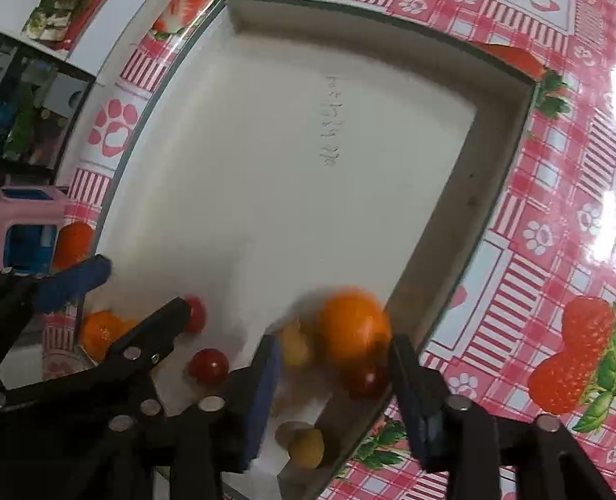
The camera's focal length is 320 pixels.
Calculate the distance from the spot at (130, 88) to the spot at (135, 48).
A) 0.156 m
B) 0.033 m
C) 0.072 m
B
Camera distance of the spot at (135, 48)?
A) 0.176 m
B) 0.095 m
A
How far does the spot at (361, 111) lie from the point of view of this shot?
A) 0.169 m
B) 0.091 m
A
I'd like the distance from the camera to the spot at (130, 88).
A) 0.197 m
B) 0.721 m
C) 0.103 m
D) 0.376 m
A
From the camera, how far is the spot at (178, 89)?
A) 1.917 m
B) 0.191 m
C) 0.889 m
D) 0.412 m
B
